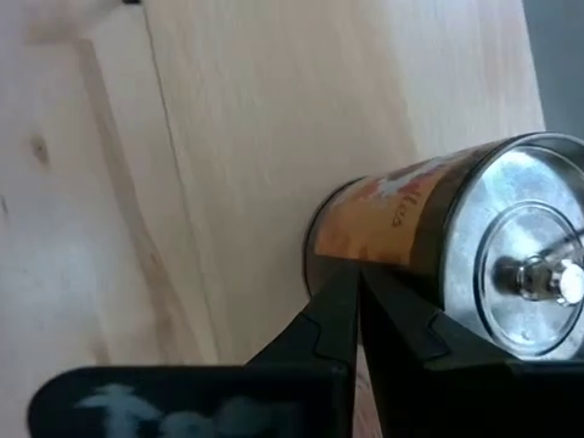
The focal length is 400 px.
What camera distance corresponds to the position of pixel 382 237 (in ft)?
0.387

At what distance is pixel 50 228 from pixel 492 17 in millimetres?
296

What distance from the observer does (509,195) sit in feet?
0.341

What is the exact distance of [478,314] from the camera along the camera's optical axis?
0.098 m

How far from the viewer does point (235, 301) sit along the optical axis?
15.8 cm

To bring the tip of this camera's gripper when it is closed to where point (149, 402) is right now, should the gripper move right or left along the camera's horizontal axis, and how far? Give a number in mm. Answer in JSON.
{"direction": "left", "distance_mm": 33}

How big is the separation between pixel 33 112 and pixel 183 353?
0.190 m

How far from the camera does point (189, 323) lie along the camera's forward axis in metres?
0.294

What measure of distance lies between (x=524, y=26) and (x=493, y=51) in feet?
0.097

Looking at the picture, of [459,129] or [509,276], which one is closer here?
[509,276]

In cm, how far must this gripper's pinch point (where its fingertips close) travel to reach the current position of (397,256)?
1.2

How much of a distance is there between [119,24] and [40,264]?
0.172 metres

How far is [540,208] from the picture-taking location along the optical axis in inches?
4.25

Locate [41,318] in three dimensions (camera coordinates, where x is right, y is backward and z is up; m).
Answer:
(-0.160, -0.269, -0.064)

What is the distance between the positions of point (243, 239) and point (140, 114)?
6.94 inches

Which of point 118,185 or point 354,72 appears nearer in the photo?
point 354,72

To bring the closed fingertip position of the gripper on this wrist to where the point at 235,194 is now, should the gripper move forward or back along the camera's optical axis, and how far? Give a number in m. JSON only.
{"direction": "forward", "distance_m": 0.051}

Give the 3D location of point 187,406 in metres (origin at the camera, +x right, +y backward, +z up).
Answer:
(-0.009, -0.035, -0.016)

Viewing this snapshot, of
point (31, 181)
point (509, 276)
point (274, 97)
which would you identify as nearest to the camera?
point (509, 276)

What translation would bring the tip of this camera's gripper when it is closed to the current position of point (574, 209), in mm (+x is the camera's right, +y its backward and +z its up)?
(66, -5, 21)

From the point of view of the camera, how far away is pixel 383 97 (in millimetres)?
180

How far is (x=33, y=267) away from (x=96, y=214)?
49 mm

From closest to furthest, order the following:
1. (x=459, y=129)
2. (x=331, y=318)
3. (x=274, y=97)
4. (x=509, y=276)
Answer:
1. (x=331, y=318)
2. (x=509, y=276)
3. (x=274, y=97)
4. (x=459, y=129)

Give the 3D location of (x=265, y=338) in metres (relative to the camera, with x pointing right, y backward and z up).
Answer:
(-0.010, -0.162, -0.048)

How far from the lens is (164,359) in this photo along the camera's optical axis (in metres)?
0.288

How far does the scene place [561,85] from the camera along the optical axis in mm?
1617

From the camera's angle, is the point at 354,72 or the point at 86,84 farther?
the point at 86,84
